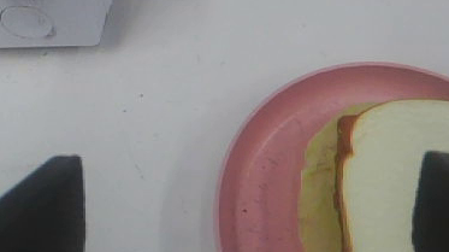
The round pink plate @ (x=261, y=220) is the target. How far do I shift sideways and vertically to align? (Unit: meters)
right 0.012, down 0.166
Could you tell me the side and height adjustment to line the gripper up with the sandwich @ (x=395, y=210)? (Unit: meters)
right 0.083, down 0.131
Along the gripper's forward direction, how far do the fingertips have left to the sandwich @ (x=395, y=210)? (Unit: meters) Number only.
0.171
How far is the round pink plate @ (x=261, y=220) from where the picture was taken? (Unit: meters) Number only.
0.375
